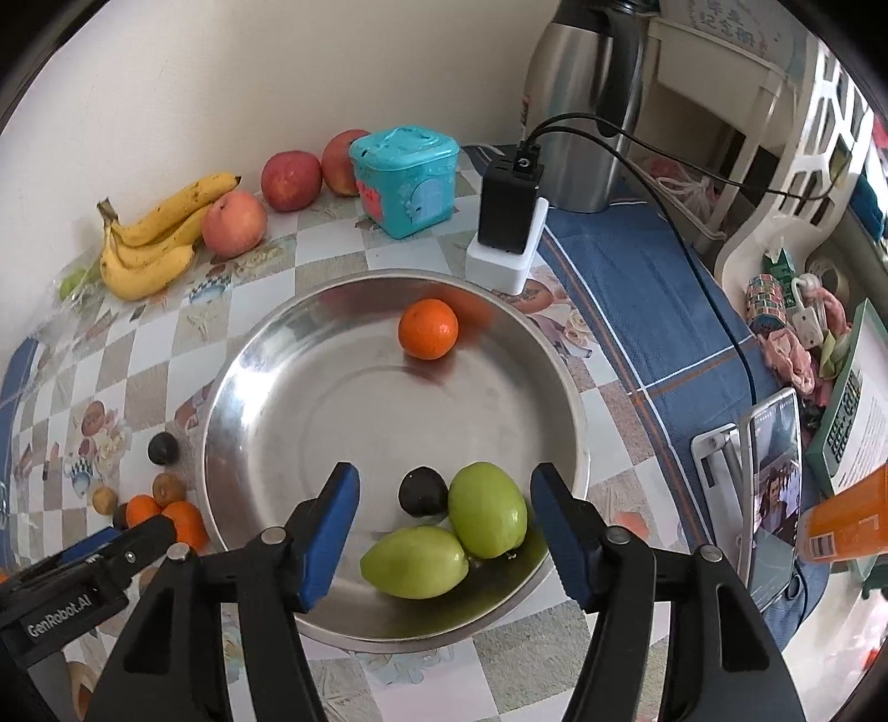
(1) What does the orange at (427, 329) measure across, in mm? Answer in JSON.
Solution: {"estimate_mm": 38}
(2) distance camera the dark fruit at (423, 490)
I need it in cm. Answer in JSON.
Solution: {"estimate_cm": 17.4}
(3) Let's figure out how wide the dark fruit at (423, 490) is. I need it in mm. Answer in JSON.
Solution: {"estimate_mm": 26}
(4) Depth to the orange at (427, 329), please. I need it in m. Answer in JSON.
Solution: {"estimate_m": 0.208}
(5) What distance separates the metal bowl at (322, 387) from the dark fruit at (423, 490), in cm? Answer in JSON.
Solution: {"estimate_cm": 10.4}
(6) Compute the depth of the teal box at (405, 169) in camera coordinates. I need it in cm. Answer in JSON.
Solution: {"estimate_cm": 22.7}
